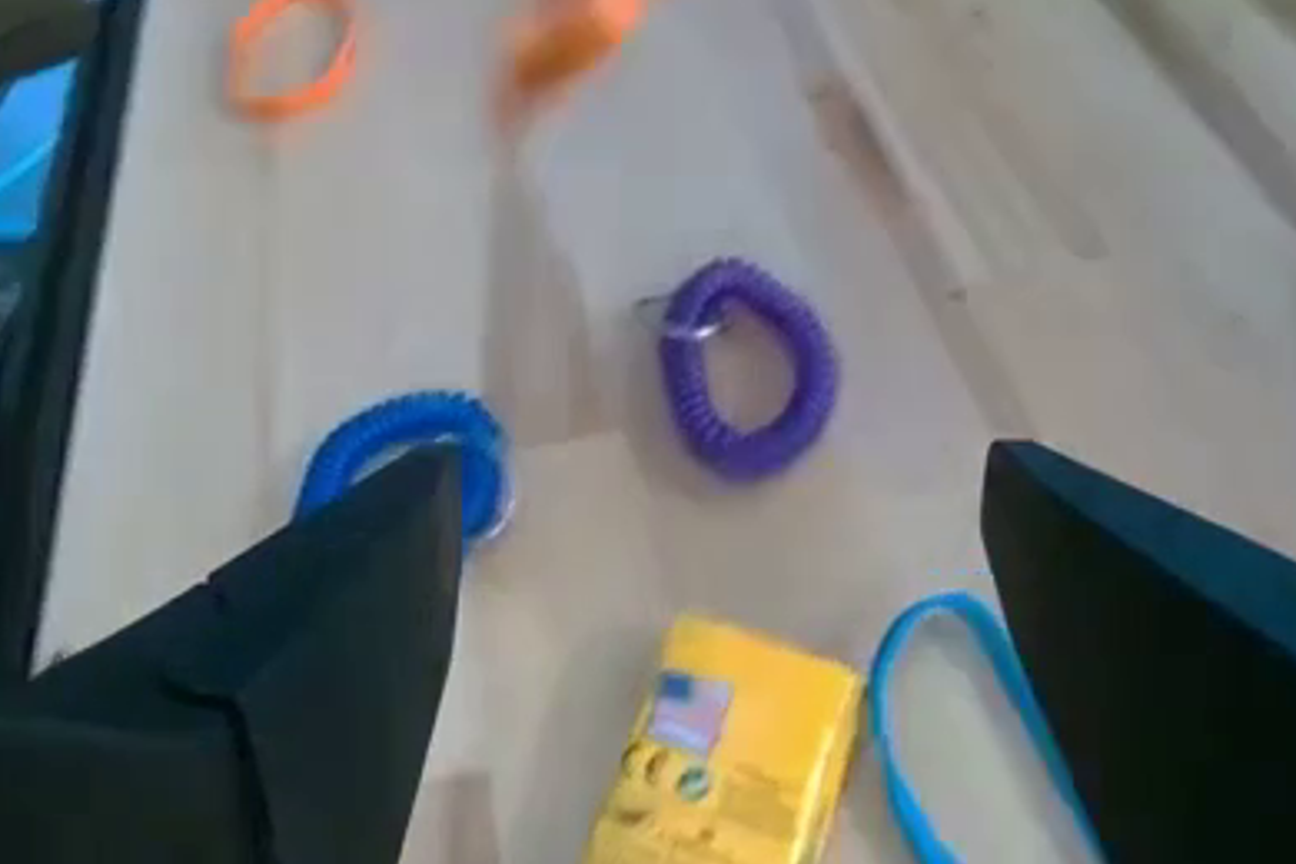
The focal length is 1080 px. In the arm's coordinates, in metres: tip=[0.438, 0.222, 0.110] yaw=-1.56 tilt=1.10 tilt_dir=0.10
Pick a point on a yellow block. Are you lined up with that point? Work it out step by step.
Yellow block: pixel (719, 746)
Spot straight below the gripper: (805, 802)
Error right in the image ~ -0.014 m
Error up in the image ~ 0.010 m
Image right, in the arm's axes = (cos(yaw), sin(yaw)) = (cos(-1.56), sin(-1.56)) = (0.011, -1.000)
Image up, in the arm's axes = (-sin(yaw), cos(yaw)) = (1.000, 0.011)
Move = error right * image right + error up * image up = -0.014 * (0.011, -1.000) + 0.010 * (1.000, 0.011) = (0.010, 0.014) m
Goal = tip + move = (0.438, 0.222) + (0.010, 0.014) = (0.448, 0.236) m
Length of the move = sqrt(0.010**2 + 0.014**2) = 0.017 m
Lined up (within 0.02 m)? 0.017 < 0.02, so yes
